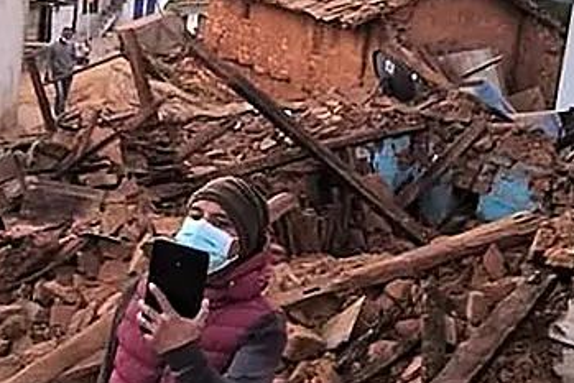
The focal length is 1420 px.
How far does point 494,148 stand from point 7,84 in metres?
12.0

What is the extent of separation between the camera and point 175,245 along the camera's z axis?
3.38 metres

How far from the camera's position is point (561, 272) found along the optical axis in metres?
6.10

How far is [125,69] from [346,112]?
444 inches

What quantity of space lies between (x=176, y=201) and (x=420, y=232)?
1.68 meters

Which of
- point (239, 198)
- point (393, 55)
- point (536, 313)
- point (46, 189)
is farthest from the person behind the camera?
point (393, 55)

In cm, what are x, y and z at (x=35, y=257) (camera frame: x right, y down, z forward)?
(-146, 38, 824)

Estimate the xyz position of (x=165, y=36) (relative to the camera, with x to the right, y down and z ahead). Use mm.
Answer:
(-1463, -1858, 17035)

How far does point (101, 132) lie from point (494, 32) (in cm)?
1198

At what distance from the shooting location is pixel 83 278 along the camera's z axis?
26.4ft

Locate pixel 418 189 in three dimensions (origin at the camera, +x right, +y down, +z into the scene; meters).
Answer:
(0.93, -0.01, 10.03)

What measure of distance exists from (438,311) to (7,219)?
3.98 meters

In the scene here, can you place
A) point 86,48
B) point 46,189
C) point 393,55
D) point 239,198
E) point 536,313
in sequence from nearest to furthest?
point 239,198 < point 536,313 < point 46,189 < point 393,55 < point 86,48

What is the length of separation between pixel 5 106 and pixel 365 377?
51.3 ft

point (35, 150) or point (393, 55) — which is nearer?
point (35, 150)

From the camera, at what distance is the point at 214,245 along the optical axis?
356cm

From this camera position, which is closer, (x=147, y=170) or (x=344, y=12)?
(x=147, y=170)

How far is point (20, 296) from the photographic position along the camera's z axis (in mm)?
7987

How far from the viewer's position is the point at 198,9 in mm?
31172

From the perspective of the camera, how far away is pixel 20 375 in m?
6.40

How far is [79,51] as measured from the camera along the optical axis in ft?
78.3

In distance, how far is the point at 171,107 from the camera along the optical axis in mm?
13340

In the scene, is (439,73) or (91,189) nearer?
(91,189)
